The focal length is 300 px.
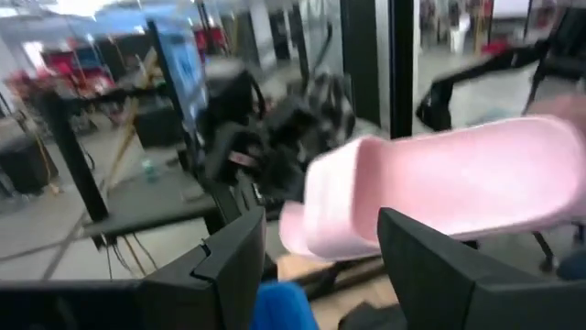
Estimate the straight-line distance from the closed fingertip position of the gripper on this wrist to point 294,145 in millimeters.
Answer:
279

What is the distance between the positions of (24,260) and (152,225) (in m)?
2.369

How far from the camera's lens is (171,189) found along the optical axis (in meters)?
0.995

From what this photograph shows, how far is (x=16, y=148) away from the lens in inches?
128.62

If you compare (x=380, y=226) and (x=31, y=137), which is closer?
(x=380, y=226)

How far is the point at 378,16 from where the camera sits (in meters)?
3.323

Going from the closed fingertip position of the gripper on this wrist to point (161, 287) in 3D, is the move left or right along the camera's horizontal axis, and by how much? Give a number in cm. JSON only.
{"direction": "left", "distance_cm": 2.8}

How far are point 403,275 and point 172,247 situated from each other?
8.093 ft

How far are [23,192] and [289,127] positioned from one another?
4.348 meters

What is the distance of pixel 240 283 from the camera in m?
0.072

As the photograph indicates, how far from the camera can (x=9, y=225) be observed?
2871mm

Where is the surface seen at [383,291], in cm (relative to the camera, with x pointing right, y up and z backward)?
(20.8, -29.5, -70.1)

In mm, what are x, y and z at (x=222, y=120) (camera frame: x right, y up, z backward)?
(-94, 60, -377)

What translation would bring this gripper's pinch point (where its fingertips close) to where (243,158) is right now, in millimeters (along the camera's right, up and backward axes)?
(-65, 29, -202)

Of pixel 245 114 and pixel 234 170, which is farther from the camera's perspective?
pixel 245 114

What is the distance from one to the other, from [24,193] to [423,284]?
4597 mm

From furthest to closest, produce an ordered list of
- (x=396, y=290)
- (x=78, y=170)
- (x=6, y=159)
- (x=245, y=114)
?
(x=6, y=159), (x=78, y=170), (x=245, y=114), (x=396, y=290)

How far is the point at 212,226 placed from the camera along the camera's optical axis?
0.920 m

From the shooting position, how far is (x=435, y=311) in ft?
0.232

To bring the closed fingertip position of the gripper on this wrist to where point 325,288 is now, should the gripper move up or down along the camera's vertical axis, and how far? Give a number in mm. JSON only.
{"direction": "down", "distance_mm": 269}

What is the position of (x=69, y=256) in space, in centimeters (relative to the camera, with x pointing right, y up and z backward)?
(-179.4, -70.0, -232.3)

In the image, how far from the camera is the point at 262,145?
1.087 feet

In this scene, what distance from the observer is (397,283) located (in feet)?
0.294

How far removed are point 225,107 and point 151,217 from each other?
0.637m

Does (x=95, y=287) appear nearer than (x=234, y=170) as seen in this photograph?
Yes

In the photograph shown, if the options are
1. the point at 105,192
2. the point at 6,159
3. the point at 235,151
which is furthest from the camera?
the point at 6,159

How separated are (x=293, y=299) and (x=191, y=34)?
92.1 cm
